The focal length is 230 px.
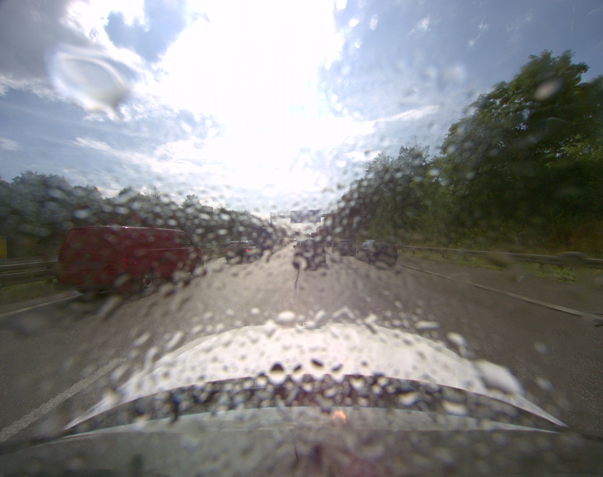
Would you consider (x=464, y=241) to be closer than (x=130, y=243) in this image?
No

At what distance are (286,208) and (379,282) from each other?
175 ft

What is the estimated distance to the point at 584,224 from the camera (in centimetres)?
1164

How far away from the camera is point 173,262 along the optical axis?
7.66 m

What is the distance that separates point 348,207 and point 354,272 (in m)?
59.1

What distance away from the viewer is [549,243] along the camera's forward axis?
12165 millimetres

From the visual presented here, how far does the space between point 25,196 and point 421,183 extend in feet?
219

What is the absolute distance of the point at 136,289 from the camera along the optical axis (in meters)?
5.82

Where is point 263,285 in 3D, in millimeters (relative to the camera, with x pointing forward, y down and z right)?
(7427, 1566, -1382)

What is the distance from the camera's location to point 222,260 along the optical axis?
16174 mm

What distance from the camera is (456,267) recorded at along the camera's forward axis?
433 inches

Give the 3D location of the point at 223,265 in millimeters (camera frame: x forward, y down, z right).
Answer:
(13612, 1680, -4945)

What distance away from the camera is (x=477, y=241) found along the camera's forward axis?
1655 centimetres

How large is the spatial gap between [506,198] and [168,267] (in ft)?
73.4

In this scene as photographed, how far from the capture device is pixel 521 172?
54.9 ft

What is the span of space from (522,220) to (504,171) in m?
3.34

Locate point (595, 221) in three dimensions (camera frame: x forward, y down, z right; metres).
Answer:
(11.53, -0.77, 14.79)

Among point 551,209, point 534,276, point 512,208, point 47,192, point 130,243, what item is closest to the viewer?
point 130,243

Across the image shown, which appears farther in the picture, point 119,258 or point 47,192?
point 47,192

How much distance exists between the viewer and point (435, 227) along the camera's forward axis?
75.5ft

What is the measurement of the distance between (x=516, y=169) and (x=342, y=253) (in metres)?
12.8

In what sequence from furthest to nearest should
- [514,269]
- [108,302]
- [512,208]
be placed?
1. [512,208]
2. [514,269]
3. [108,302]

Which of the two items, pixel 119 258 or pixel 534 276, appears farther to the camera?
pixel 534 276
